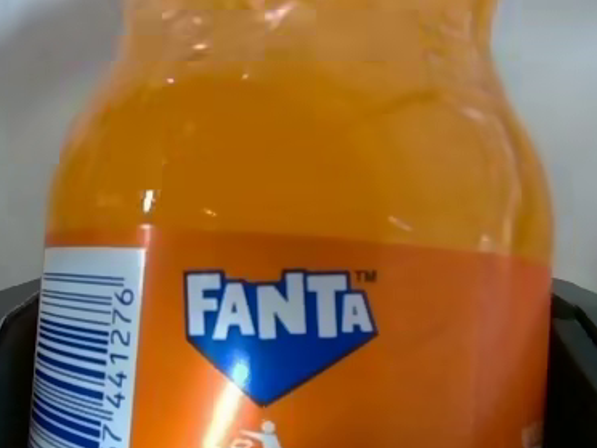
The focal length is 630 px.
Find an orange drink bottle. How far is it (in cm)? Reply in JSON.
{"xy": [289, 394], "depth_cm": 5.9}
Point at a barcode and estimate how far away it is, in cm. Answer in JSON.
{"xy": [90, 297], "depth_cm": 6.5}
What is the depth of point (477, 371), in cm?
6.1
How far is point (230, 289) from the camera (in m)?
0.060
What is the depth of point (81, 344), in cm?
6.5
